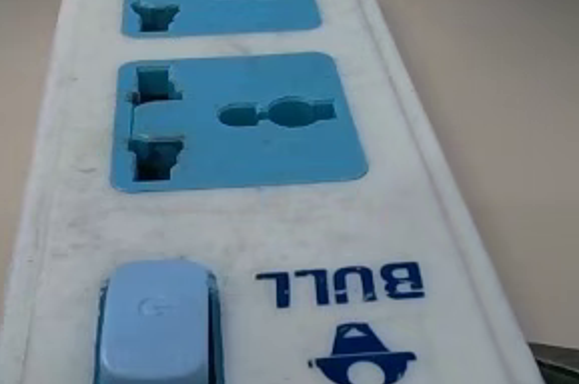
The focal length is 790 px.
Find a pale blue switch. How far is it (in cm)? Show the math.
Position in the image: (153, 333)
Endpoints: (101, 336), (211, 336)
Size in the image = 211 − 101 = 110 px
Actual size ≈ 1.0 cm
Distance = focal length × actual size / size in the image = 790 × 1.0 / 110 = 7.2 cm
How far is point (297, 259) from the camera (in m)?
0.09
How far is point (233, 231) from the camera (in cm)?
8.8
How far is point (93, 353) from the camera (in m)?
0.08
